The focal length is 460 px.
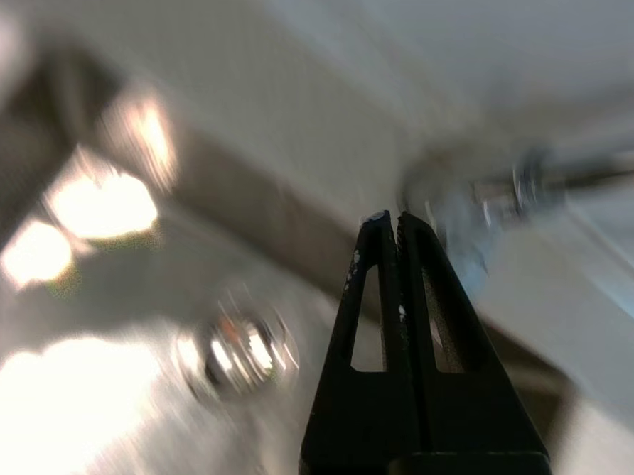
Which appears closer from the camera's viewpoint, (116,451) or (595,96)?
(595,96)

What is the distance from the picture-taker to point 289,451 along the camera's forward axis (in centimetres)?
56.2

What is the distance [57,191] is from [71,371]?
0.560 feet

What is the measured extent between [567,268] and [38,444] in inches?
21.84

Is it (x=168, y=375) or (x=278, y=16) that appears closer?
(x=278, y=16)

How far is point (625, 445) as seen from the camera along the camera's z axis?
50.0 cm

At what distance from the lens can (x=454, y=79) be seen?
1.098ft

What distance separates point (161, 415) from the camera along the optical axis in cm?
49.4

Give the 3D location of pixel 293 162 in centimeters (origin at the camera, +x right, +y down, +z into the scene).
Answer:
(-1.7, -5.3, 33.5)

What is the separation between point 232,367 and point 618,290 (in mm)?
456

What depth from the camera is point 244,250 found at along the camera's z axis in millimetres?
530

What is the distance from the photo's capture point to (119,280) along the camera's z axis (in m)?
0.474

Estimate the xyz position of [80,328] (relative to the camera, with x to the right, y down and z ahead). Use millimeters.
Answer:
(-225, 87, 459)

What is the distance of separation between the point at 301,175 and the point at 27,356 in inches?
12.22

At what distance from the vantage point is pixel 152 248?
1.603 feet

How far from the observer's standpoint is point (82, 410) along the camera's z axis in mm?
460

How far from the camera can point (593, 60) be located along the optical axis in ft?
0.892

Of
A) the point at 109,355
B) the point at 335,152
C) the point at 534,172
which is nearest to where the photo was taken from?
the point at 534,172

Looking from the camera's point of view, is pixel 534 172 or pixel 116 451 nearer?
pixel 534 172

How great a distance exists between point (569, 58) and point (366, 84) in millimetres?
143

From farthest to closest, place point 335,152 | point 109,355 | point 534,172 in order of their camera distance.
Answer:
point 109,355 > point 335,152 > point 534,172

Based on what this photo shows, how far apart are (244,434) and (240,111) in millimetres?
381

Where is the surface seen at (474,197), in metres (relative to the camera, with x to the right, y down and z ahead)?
(0.100, -0.025, 0.289)
